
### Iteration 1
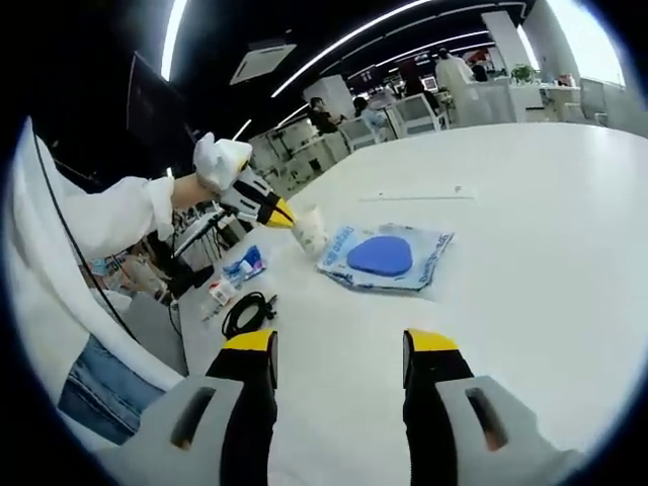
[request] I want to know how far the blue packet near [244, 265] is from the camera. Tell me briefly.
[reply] The depth is 469 mm.
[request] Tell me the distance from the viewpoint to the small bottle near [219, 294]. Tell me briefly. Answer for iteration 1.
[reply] It's 409 mm away.
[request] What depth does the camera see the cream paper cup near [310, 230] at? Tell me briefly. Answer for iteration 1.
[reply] Its depth is about 378 mm.

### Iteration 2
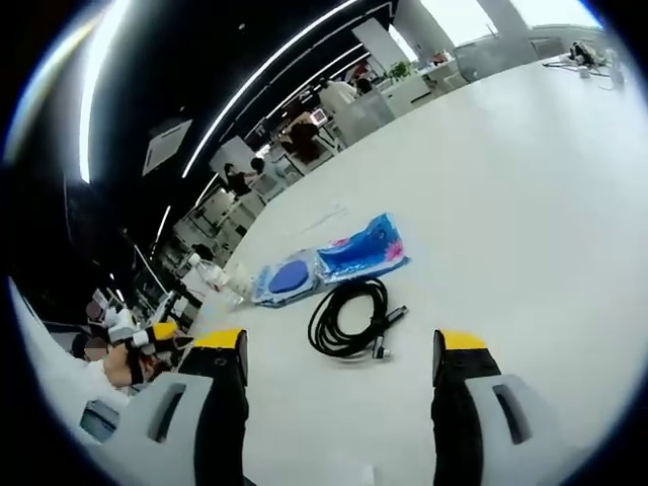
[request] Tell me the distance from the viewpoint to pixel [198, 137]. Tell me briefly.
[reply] Maybe 3584 mm.
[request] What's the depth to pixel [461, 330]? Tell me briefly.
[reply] That's 158 mm.
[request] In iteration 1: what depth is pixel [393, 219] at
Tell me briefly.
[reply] Roughly 407 mm from the viewpoint.
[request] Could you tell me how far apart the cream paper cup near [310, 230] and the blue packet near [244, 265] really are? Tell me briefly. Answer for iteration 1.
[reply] I'd say 209 mm.

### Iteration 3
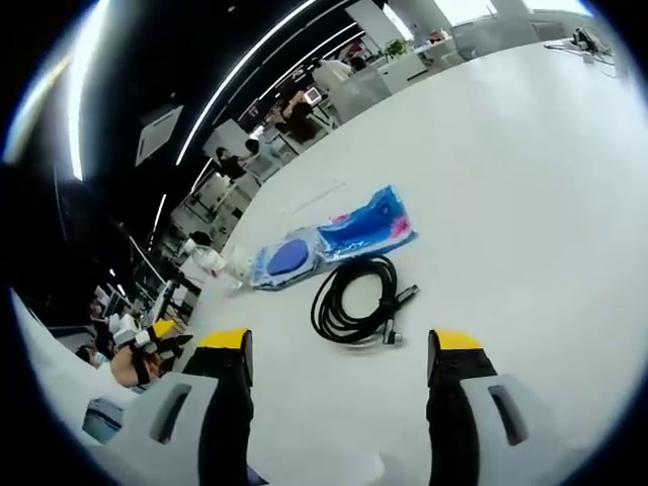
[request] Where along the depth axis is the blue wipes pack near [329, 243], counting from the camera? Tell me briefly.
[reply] Around 310 mm.
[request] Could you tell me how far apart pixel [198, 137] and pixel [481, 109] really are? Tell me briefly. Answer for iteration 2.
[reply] Somewhere around 4965 mm.
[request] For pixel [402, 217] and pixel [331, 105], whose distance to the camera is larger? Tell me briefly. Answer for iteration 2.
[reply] Pixel [331, 105], by depth.
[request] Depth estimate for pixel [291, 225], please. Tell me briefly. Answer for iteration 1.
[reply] Roughly 357 mm.
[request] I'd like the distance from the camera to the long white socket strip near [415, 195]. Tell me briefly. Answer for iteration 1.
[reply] About 439 mm from the camera.
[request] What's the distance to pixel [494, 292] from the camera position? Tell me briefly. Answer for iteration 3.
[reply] That's 143 mm.
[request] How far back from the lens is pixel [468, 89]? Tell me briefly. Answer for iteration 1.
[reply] Roughly 1016 mm.
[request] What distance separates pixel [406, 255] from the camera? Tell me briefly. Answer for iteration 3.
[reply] Depth: 239 mm.
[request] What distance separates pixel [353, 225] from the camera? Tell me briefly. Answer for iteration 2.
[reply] That's 422 mm.
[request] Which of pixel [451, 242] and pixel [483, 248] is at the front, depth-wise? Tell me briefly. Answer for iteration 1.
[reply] Going with pixel [483, 248].
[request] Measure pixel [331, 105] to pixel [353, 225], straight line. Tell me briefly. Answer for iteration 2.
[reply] About 2603 mm.
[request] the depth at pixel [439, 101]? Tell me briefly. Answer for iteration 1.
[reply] It's roughly 2098 mm from the lens.
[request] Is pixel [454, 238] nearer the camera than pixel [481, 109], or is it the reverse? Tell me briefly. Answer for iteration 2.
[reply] Going with pixel [454, 238].
